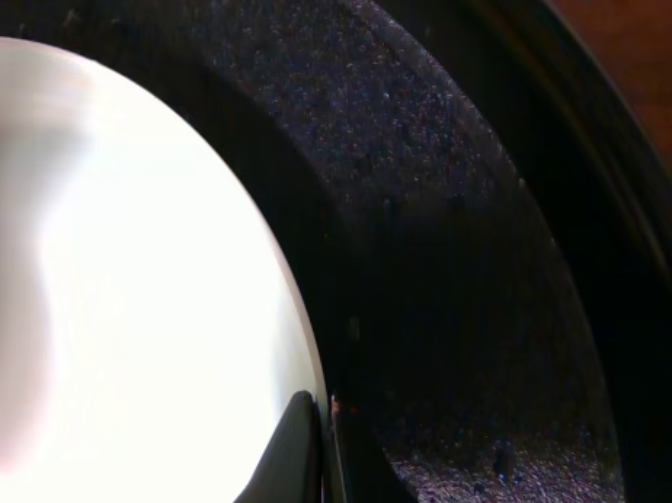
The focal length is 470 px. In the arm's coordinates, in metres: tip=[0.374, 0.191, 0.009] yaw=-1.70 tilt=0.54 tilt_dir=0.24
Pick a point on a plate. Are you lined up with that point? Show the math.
Plate: at (82, 345)
Going straight down, the gripper lands at: (317, 415)
Offset right in the image ≈ -0.060 m
Offset up in the image ≈ 0.013 m
Image right, in the arm's axes = (cos(yaw), sin(yaw)) = (cos(-1.70), sin(-1.70)) = (-0.129, -0.992)
Image up, in the arm's axes = (-sin(yaw), cos(yaw)) = (0.992, -0.129)
Move = offset right * image right + offset up * image up = -0.060 * (-0.129, -0.992) + 0.013 * (0.992, -0.129) = (0.021, 0.058) m
Goal = tip + move = (0.374, 0.191) + (0.021, 0.058) = (0.395, 0.249) m
Length of the move = sqrt(0.021^2 + 0.058^2) = 0.062 m
Lined up (within 0.02 m)? 0.062 >= 0.02, so no
